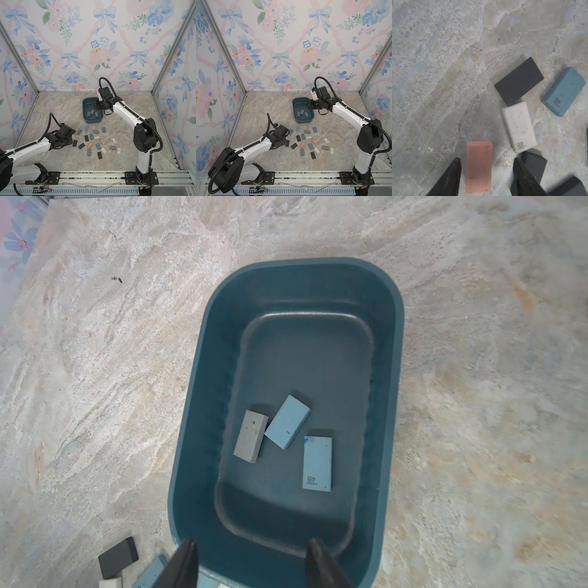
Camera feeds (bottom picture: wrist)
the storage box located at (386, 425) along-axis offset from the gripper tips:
10 centimeters.
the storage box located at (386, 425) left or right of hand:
Right.
